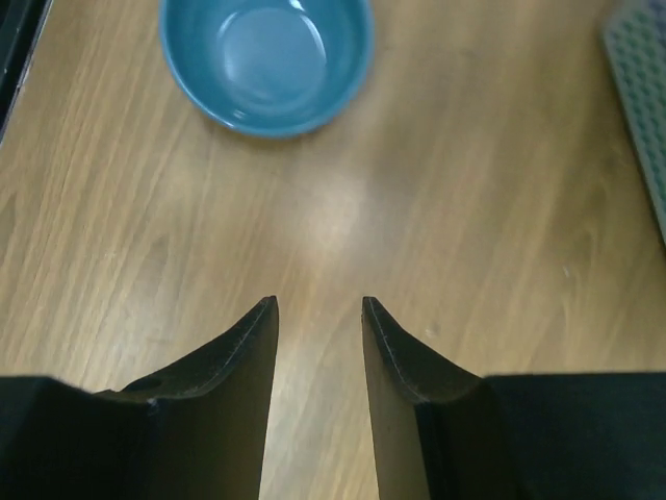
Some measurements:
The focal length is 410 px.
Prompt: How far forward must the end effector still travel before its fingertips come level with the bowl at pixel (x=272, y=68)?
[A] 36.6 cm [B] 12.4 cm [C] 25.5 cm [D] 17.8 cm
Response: [D]

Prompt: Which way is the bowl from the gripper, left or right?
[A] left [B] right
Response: [A]

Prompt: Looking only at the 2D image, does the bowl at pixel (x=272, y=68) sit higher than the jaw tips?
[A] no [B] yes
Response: [B]

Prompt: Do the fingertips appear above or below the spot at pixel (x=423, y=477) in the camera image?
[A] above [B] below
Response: [A]

